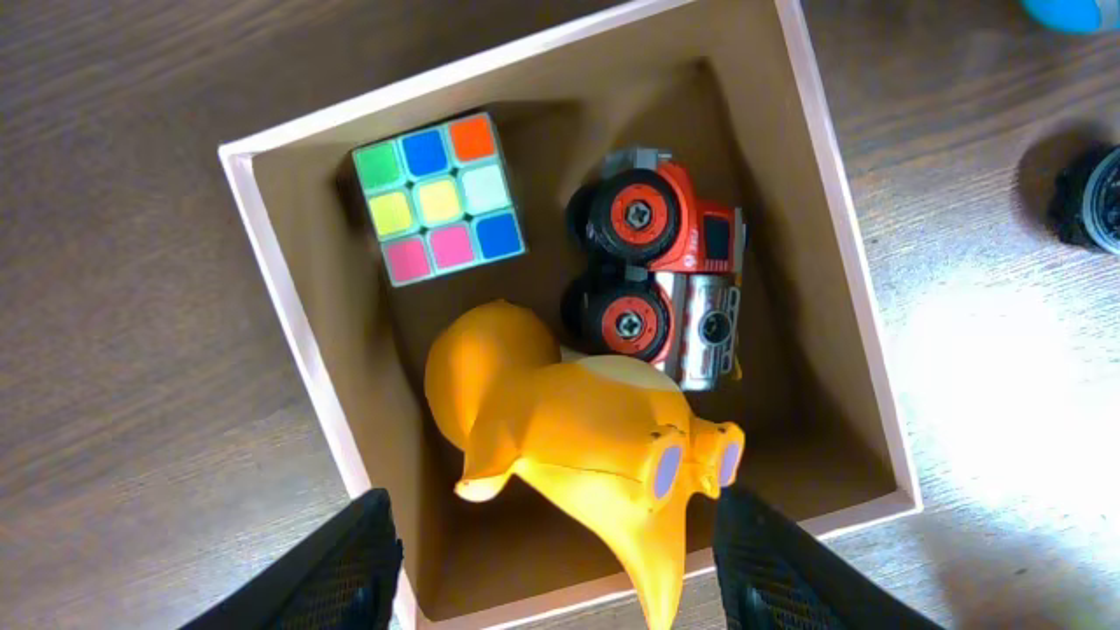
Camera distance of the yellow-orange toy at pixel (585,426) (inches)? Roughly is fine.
8in.

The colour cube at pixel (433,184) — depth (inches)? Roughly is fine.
9in.

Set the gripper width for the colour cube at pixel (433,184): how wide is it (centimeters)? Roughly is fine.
6cm.

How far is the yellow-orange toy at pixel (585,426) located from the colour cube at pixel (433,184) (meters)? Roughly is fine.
0.11m.

